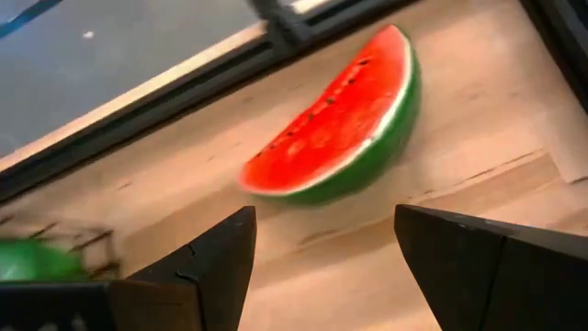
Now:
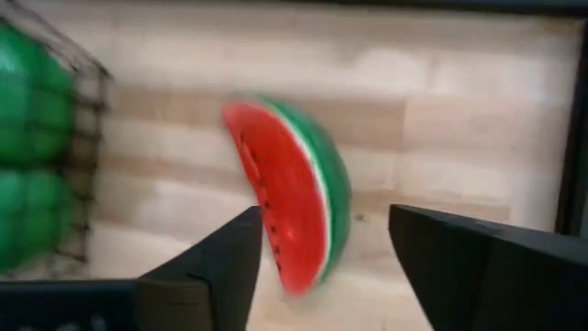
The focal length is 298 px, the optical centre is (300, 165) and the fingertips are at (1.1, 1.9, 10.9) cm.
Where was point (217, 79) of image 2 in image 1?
[211, 180]
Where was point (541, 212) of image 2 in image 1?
[582, 142]
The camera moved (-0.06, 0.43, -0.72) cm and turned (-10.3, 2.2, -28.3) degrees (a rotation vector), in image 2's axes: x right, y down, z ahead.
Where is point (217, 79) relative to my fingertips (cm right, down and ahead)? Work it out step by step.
Same point in image 1: (211, 180)
Lens distortion: small
Without the rotation = (211, 180) rotated by (10.3, -2.2, 28.3) degrees = (214, 80)
Shift in x = 214 - 217 = -3 px, too small to triangulate
Depth ~ 22.8 cm
Right of the camera = (x - centre x) * depth / focal length = (217 - 300) * 22.8 / 298 = -6.4 cm
Down from the camera = (y - centre y) * depth / focal length = (79 - 165) * 22.8 / 298 = -6.6 cm
From the fingertips = (right, down, depth) - fingertips = (-6.4, -6.6, 22.8) - (1.1, 1.9, 10.9) = (-7.5, -8.5, 11.9) cm
Between the fingers? no
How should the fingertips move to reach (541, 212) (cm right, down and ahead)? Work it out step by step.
Same point in image 1: (582, 142)
Lens distortion: small, but the parallax is too slight for a reliable depth
Depth ~ 19.0 cm
Right of the camera ~ 15.6 cm
Down from the camera ~ 3.1 cm
From the fingertips = (right, down, depth) - fingertips = (15.6, 3.1, 19.0) - (1.1, 1.9, 10.9) = (14.5, 1.2, 8.1) cm
Between the fingers? no
